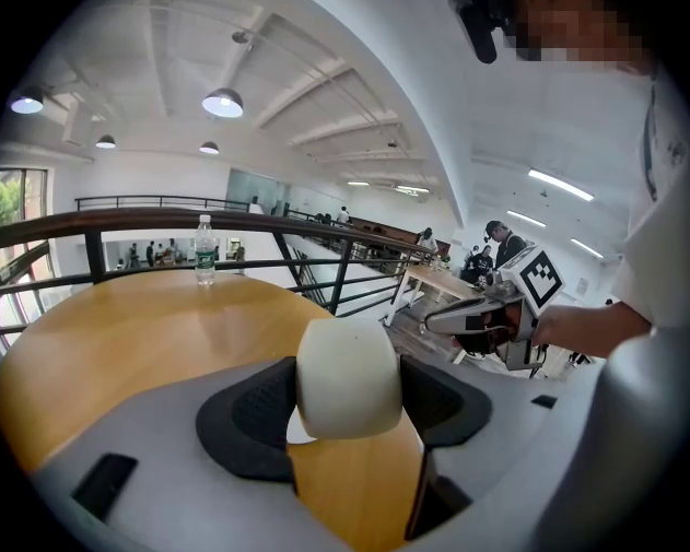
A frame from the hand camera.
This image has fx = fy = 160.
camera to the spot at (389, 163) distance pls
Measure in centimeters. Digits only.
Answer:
503.1
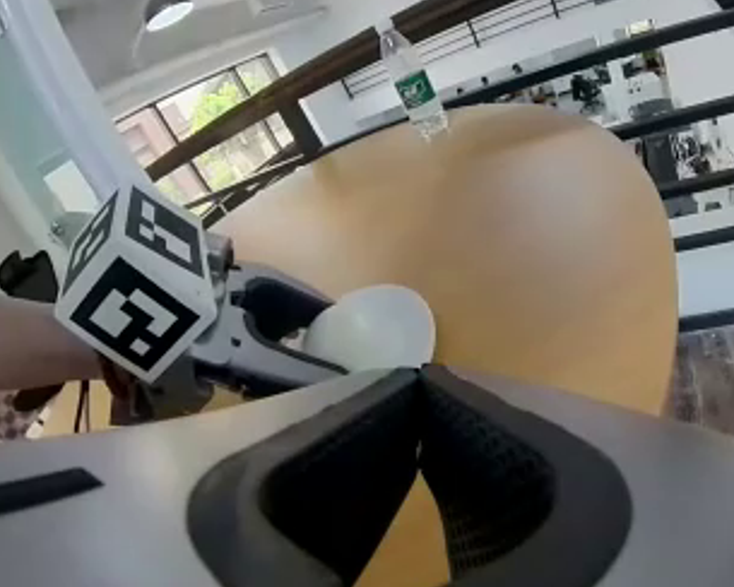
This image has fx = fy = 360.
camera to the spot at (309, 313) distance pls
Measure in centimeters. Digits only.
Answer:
32.1
